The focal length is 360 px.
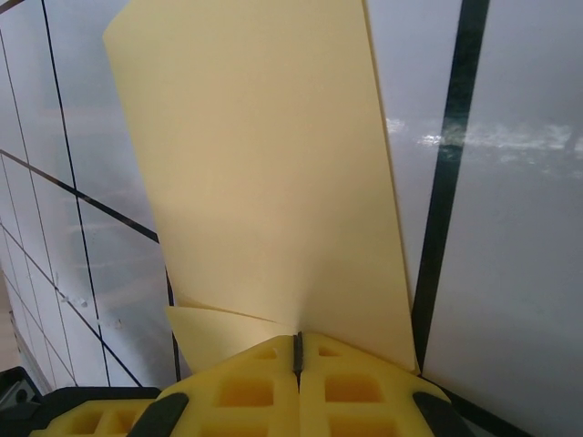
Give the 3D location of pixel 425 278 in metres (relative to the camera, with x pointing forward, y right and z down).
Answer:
(0.067, 0.025, 0.010)

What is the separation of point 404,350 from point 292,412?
2.8 cm

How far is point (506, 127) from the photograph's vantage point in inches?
2.08

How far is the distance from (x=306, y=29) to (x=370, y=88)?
0.020 m

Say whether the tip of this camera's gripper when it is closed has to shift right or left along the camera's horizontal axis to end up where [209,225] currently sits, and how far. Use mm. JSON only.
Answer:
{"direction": "left", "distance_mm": 27}

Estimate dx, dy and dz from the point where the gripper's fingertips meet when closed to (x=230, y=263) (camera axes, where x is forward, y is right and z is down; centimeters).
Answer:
(1.7, -2.1, -2.2)

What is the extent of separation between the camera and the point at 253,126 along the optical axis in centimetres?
8.9

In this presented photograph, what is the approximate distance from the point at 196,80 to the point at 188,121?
1.3 centimetres

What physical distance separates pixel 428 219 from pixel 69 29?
0.173m

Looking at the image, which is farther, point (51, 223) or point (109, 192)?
point (51, 223)

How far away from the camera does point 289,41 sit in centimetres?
7.6

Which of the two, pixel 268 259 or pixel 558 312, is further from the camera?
pixel 268 259

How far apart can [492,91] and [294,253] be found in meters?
0.054

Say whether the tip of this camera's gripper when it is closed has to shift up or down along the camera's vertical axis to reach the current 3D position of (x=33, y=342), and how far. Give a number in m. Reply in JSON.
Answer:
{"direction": "down", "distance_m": 0.125}

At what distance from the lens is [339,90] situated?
2.78 inches

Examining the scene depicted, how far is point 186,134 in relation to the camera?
0.361 feet

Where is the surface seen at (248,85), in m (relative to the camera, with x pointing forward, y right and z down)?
(0.087, -0.010, -0.033)

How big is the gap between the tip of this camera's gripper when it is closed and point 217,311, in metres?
0.040

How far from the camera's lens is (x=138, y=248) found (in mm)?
159

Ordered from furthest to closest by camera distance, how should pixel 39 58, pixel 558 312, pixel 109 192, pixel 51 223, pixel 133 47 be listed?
pixel 51 223, pixel 39 58, pixel 109 192, pixel 133 47, pixel 558 312

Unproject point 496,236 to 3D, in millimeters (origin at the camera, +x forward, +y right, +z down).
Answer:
(57, 33, 2)

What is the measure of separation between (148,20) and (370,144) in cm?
8.7

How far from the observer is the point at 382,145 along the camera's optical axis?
6.7 cm

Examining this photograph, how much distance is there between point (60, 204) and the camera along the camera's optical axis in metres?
0.230

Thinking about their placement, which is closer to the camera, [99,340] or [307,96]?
[307,96]

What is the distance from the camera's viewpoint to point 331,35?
6.9 cm

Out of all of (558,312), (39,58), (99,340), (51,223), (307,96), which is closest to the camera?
(558,312)
